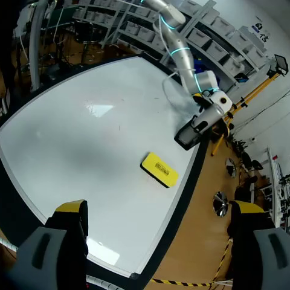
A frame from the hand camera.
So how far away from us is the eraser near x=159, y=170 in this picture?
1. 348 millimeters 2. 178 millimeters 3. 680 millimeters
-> 1
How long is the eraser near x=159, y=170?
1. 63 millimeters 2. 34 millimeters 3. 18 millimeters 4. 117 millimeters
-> 4
